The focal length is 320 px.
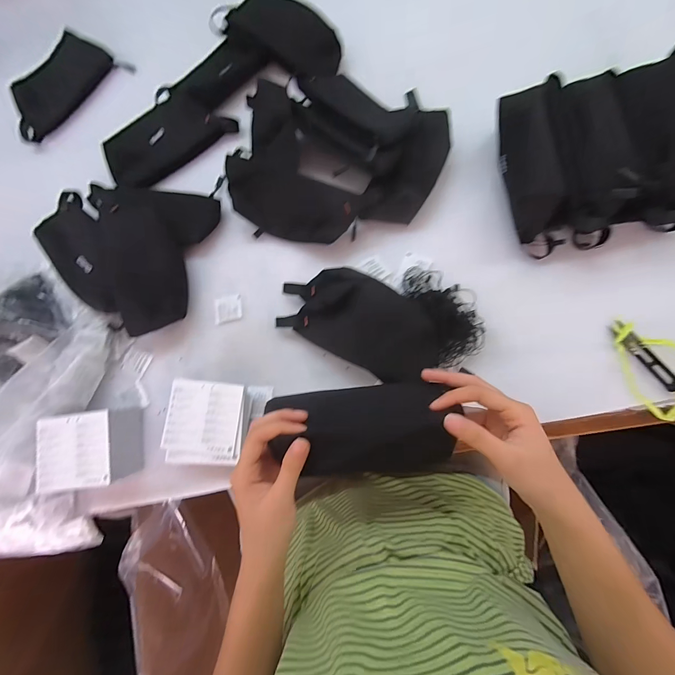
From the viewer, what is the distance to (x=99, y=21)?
22.81 inches

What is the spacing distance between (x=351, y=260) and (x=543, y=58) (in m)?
0.685

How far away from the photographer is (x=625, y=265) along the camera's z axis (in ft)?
1.429

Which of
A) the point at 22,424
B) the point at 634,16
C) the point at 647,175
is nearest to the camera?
the point at 647,175

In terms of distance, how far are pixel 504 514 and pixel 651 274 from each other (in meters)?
0.377

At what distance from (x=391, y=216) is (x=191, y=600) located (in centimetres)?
81.0

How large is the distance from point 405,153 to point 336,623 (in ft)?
1.749

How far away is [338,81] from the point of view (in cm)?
49.6

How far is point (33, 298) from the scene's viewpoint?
0.466 m

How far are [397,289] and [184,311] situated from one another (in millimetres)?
319

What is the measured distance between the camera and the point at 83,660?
86.9 centimetres

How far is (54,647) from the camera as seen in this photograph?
2.684ft

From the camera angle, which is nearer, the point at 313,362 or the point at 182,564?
the point at 313,362

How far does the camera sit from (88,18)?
1.899 ft

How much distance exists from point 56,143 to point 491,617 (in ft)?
2.943

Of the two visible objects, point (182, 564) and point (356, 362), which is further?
point (182, 564)

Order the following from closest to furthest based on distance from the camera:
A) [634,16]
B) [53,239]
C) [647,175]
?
[647,175], [53,239], [634,16]

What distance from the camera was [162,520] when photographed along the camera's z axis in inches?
24.72

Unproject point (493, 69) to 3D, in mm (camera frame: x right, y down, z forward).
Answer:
(369, -635, 763)

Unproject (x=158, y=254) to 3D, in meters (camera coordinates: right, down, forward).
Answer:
(-0.256, -0.119, 0.462)

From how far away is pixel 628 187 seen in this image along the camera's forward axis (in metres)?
0.366

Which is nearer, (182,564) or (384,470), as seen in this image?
(384,470)

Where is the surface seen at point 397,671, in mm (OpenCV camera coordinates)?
(41, 229, 221)
